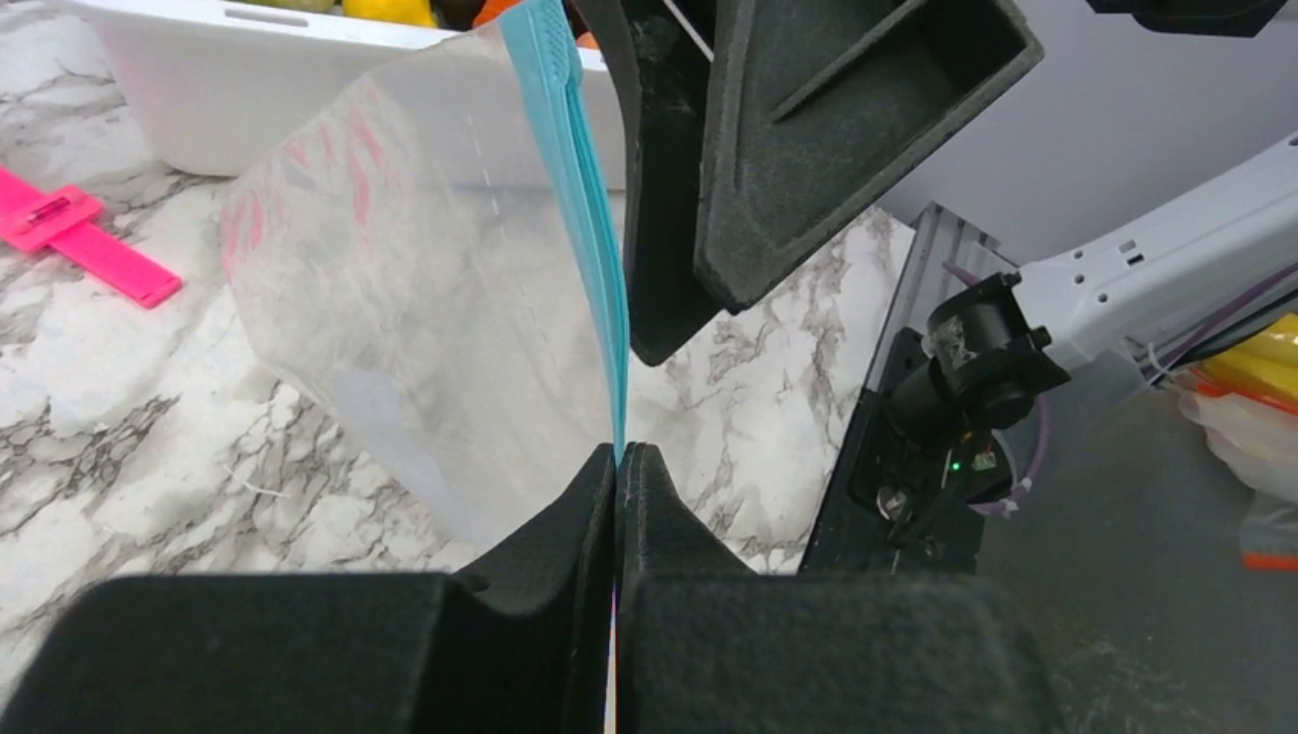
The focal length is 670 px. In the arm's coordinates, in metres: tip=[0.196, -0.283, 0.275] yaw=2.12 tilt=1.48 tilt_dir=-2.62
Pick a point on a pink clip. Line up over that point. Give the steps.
Pink clip: pixel (42, 220)
Going straight down, the gripper lands at: (479, 673)
Error right in the image ≈ -0.288 m
Error up in the image ≈ 0.227 m
Image right, in the arm's axes = (cos(yaw), sin(yaw)) = (cos(2.12), sin(2.12)) = (-0.522, 0.853)
Image up, in the arm's axes = (-sin(yaw), cos(yaw)) = (-0.853, -0.522)
Move = error right * image right + error up * image up = -0.288 * (-0.522, 0.853) + 0.227 * (-0.853, -0.522) = (-0.043, -0.364) m
Goal = tip + move = (0.196, -0.283) + (-0.043, -0.364) = (0.153, -0.647) m
Distance to move = sqrt((-0.043)^2 + (-0.364)^2) = 0.367 m
Lined up to begin with (within 0.02 m)? 0.367 >= 0.02, so no
